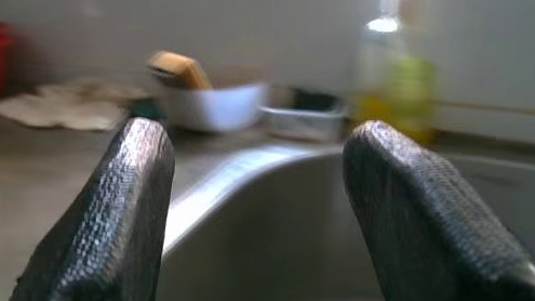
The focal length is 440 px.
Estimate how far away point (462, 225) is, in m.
0.062
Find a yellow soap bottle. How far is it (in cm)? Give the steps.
Position in the image: (393, 67)
Opposite edges: (360, 43), (424, 47)
Size in pixels = sqrt((424 - 360)**2 + (47 - 43)**2) = 64 px
True size ~ 6.1 cm
Depth = focal length * true size / size in pixels = 440 * 6.1 / 64 = 41.9 cm
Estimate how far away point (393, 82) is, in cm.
42.2
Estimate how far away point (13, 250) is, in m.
0.284
